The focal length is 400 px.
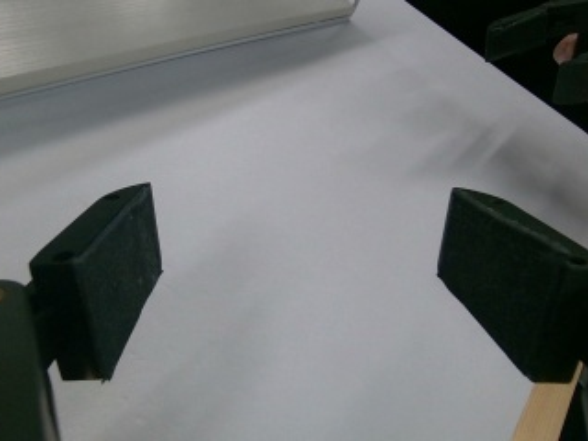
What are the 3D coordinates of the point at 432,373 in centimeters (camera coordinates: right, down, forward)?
(6.9, 7.7, 20.2)

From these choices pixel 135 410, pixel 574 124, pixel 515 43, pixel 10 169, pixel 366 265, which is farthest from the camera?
pixel 574 124

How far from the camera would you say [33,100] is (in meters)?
0.21

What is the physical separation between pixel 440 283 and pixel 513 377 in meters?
0.06

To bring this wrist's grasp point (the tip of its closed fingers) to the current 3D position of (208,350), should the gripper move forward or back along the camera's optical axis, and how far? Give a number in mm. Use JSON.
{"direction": "forward", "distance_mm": 62}

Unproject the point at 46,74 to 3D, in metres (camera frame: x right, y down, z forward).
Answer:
(-0.138, -0.082, 0.214)

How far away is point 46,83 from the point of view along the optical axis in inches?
8.57

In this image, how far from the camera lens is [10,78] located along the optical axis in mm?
201

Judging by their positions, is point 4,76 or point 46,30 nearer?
point 4,76

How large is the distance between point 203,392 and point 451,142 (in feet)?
0.92

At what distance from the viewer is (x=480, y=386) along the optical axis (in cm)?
20.8

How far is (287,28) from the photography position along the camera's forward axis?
1.130 feet

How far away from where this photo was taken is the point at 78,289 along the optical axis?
2.73 inches

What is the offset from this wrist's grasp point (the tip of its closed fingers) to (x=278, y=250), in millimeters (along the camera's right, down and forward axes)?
(-8, 21, 106)

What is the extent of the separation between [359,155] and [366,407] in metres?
0.17

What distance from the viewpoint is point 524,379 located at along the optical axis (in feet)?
0.72

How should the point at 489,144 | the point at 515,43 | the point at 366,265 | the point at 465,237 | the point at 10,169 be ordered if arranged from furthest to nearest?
the point at 489,144 → the point at 515,43 → the point at 366,265 → the point at 10,169 → the point at 465,237

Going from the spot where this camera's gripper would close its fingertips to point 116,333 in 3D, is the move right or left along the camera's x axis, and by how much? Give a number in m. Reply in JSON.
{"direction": "left", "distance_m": 0.037}

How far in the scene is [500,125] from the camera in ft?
1.28

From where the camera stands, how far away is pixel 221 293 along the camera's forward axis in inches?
7.37

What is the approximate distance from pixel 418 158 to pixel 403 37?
0.19m

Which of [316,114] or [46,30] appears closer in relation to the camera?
[46,30]

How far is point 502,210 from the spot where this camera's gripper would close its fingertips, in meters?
0.05

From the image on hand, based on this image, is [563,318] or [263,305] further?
[263,305]

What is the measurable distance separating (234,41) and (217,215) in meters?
0.17

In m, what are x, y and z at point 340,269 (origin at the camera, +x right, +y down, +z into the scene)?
(0.025, 0.027, 0.221)

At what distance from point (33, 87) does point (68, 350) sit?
0.20 m
